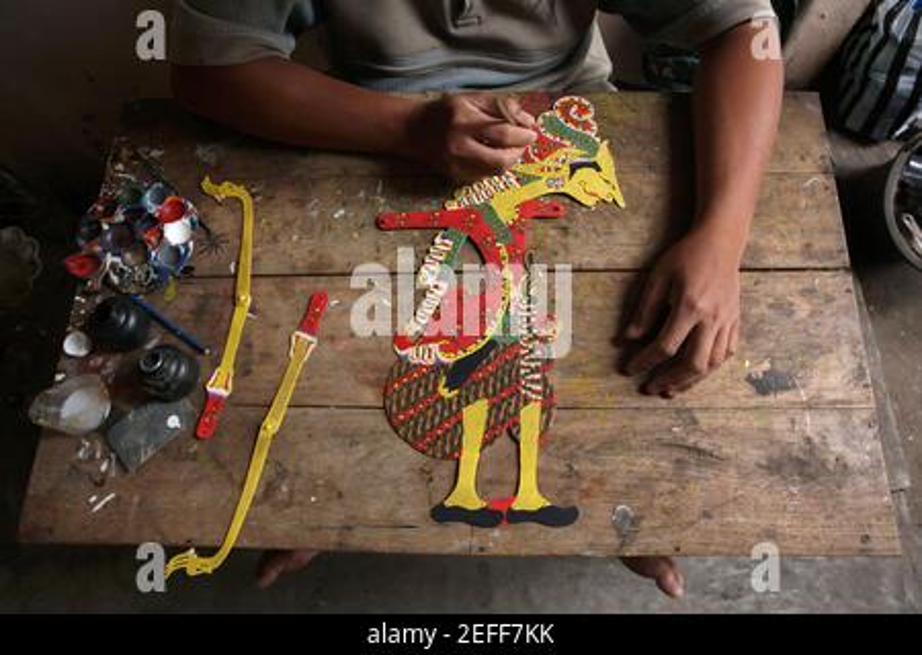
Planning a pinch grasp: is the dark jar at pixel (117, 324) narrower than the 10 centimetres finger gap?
Yes.
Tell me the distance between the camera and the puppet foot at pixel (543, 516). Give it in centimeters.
93.1 centimetres.
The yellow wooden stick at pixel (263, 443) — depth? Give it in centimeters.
96.3 centimetres.
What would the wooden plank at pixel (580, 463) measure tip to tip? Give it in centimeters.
93.2 centimetres.
